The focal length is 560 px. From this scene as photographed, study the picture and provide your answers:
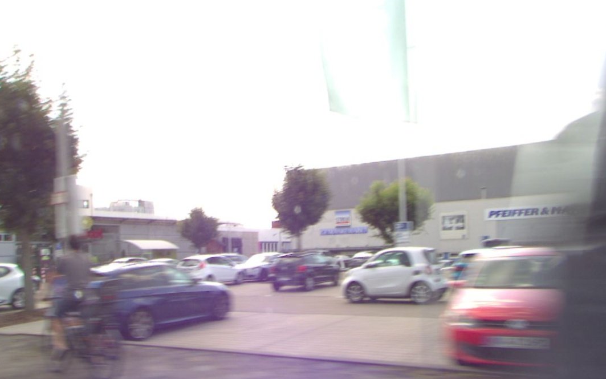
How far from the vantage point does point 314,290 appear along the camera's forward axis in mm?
22098

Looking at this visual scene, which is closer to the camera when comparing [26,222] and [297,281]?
[26,222]

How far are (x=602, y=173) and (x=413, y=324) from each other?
9.82 metres

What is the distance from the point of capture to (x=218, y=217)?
2058 inches

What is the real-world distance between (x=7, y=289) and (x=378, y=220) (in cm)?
3014

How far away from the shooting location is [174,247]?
4899 centimetres

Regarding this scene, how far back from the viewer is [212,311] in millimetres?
12223

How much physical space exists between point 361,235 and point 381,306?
52811mm

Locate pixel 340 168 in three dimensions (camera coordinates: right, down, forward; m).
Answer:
(4.34, -2.31, 69.73)

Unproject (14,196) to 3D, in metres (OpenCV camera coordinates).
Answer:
(-7.52, 0.15, 14.03)

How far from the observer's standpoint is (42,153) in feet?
47.7

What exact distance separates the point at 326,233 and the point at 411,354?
2430 inches

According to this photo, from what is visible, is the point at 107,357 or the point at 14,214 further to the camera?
the point at 14,214

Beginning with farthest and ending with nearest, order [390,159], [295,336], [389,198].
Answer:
1. [390,159]
2. [389,198]
3. [295,336]

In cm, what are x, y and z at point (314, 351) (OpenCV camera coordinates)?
(18, 241, 848)

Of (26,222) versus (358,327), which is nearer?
(358,327)

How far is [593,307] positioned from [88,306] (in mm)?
6564

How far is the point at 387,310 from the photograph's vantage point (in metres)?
13.7

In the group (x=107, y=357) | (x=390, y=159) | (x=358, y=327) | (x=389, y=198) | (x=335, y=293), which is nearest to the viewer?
(x=107, y=357)

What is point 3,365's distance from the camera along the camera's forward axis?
775 centimetres

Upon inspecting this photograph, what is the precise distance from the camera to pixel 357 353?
835 centimetres

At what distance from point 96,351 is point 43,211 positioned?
9.19 metres

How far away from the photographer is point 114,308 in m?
6.74
